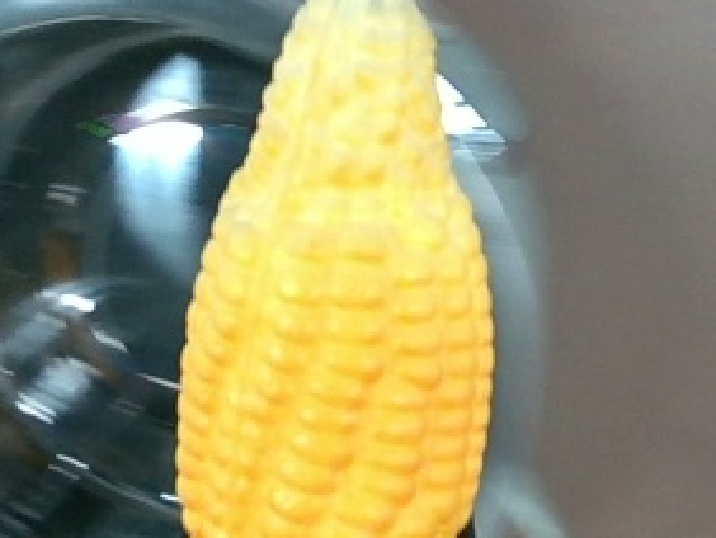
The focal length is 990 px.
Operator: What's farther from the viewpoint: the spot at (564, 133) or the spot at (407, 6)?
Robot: the spot at (564, 133)
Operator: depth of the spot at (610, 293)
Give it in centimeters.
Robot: 39.1 centimetres
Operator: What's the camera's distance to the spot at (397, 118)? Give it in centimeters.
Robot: 13.4 centimetres
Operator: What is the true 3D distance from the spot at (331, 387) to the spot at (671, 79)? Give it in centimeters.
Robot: 28.2 centimetres
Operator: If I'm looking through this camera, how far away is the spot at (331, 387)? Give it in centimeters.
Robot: 12.6 centimetres
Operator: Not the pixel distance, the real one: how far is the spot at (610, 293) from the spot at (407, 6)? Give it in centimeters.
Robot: 27.1 centimetres
